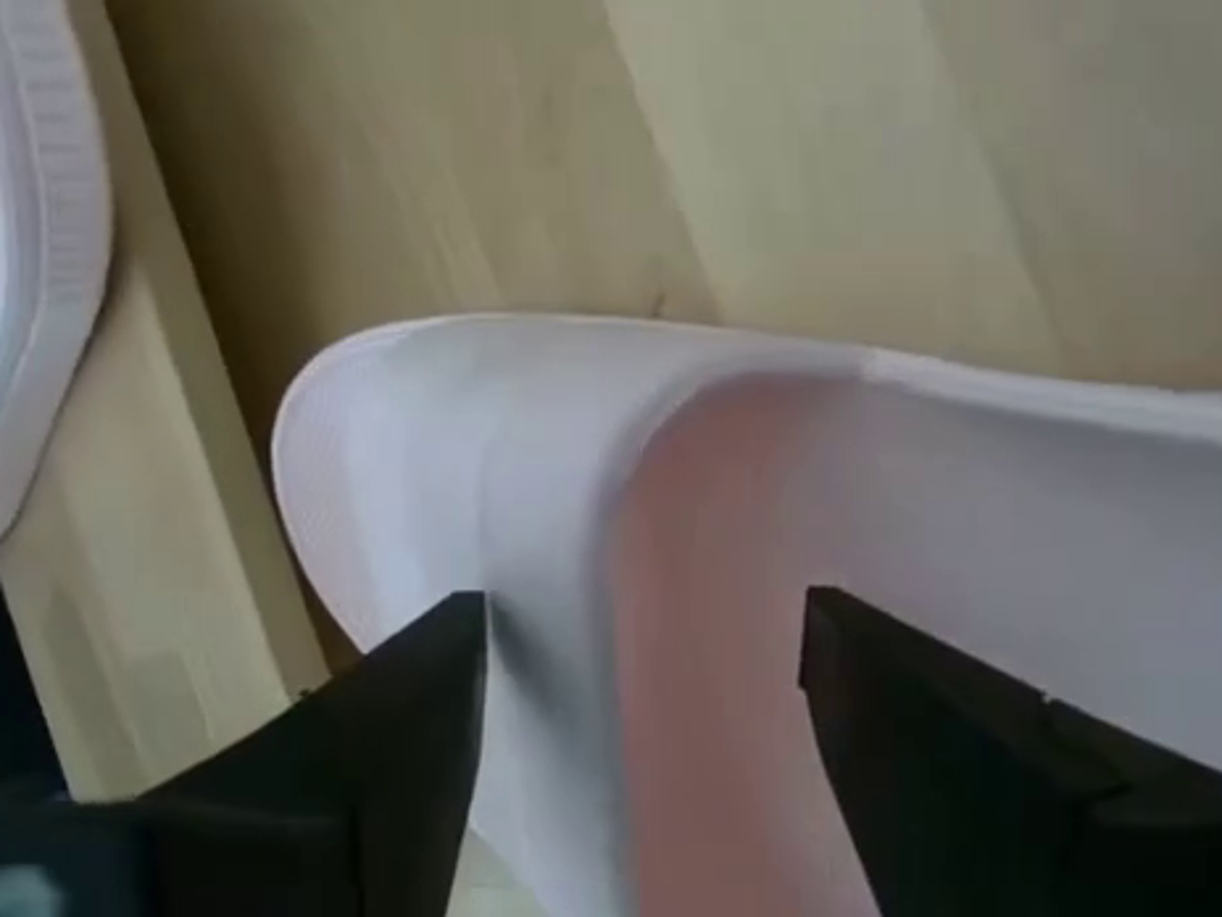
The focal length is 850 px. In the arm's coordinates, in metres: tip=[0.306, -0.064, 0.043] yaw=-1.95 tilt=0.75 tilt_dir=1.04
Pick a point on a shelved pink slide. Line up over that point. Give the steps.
Shelved pink slide: at (675, 544)
Where the gripper would land: (640, 623)
Error right in the picture ≈ -0.018 m, ignoring height (the point only appears right of the landing spot because of the viewpoint)
Error up in the picture ≈ -0.002 m
Picture right, in the arm's axes = (cos(yaw), sin(yaw)) = (cos(-1.95), sin(-1.95)) = (-0.370, -0.929)
Picture up, in the arm's axes = (-sin(yaw), cos(yaw)) = (0.929, -0.370)
Move = error right · picture right + error up · picture up = -0.018 · (-0.370, -0.929) + (-0.002) · (0.929, -0.370) = (0.005, 0.017) m
New position = tip + move = (0.306, -0.064) + (0.005, 0.017) = (0.311, -0.047) m
Distance to move = √(0.005² + 0.017²) = 0.018 m
Already lined up (within 0.02 m)? 0.018 < 0.02, so yes
